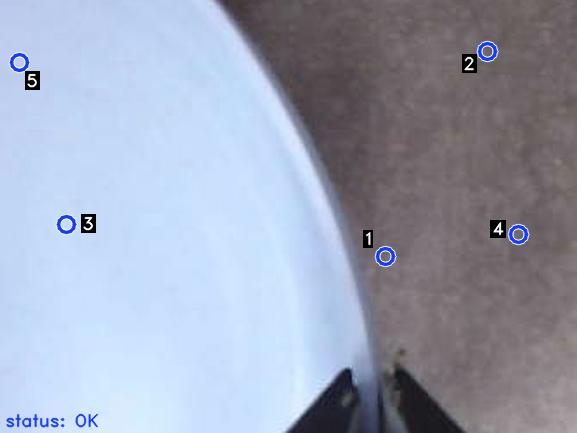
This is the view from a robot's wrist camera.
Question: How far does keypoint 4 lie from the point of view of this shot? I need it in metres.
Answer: roughly 0.227 m

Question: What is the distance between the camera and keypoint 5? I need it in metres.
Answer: roughly 0.180 m

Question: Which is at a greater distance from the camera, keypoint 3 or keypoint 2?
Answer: keypoint 2

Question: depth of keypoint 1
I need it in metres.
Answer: roughly 0.246 m

